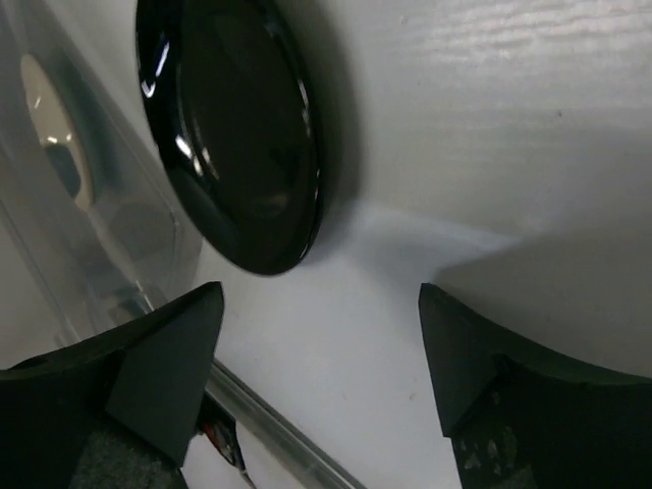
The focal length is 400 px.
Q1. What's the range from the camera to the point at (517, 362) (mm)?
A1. About 77 mm.

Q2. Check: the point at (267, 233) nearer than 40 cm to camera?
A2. Yep.

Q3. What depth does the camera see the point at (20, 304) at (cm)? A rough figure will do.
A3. About 59 cm.

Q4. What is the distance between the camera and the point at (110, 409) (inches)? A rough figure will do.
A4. About 3 in.

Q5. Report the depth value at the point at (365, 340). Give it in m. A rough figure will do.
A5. About 0.20 m.

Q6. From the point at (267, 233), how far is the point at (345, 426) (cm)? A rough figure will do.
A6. About 13 cm.

